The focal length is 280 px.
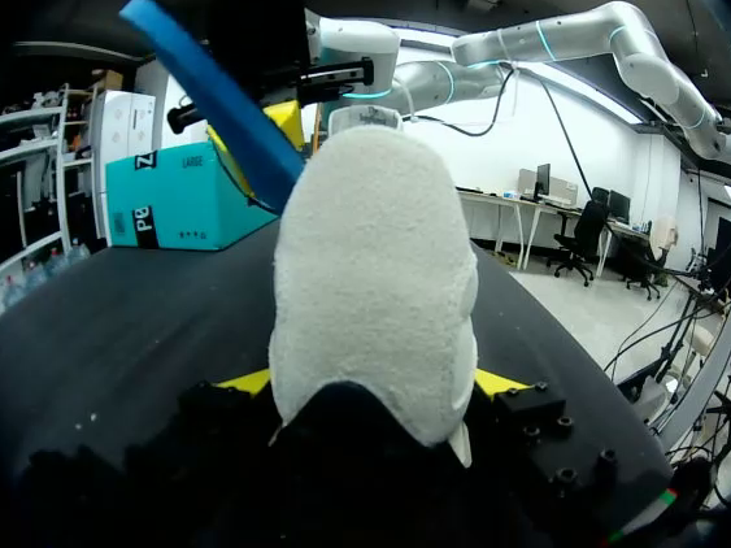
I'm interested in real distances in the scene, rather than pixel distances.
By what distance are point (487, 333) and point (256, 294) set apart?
0.690ft

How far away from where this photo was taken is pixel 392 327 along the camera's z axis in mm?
65

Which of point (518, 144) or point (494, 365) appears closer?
point (494, 365)

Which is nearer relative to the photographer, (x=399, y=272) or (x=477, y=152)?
(x=399, y=272)

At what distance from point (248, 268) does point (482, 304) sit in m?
0.263

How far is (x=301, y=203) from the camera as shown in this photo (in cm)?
7.1

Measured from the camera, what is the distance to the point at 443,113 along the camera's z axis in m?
2.623

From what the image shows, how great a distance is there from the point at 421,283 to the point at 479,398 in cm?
4.9

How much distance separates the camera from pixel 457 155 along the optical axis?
2.803 m

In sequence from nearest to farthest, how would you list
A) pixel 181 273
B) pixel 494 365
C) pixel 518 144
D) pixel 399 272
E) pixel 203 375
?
pixel 399 272 < pixel 203 375 < pixel 494 365 < pixel 181 273 < pixel 518 144

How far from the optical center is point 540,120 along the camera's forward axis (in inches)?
98.24

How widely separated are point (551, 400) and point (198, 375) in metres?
0.179

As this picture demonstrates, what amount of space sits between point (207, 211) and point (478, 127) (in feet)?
10.476

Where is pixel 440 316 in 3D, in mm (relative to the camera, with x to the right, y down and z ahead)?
(19, 11, 66)

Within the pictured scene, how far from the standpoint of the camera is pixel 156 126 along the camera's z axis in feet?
7.265

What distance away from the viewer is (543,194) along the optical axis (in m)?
2.552

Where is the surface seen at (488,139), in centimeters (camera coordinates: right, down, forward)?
(143.7, -157.5, 269.0)

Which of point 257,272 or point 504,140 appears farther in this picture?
point 504,140

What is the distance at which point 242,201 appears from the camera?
15.79 inches

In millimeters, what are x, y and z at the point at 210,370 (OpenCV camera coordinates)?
(-98, 61, 145)

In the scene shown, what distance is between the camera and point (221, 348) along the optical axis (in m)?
0.167

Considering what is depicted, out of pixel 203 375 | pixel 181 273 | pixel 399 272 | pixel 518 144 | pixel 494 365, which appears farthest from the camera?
pixel 518 144

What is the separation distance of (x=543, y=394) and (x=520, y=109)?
3643mm
